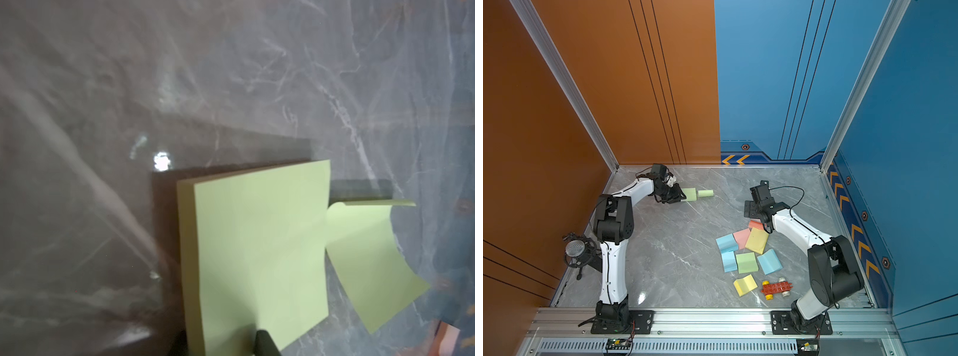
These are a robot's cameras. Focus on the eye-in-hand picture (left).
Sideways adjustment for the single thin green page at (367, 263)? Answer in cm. From here, 8.6 centimetres right.
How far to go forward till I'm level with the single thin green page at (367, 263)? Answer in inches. Estimated 2.0 inches.
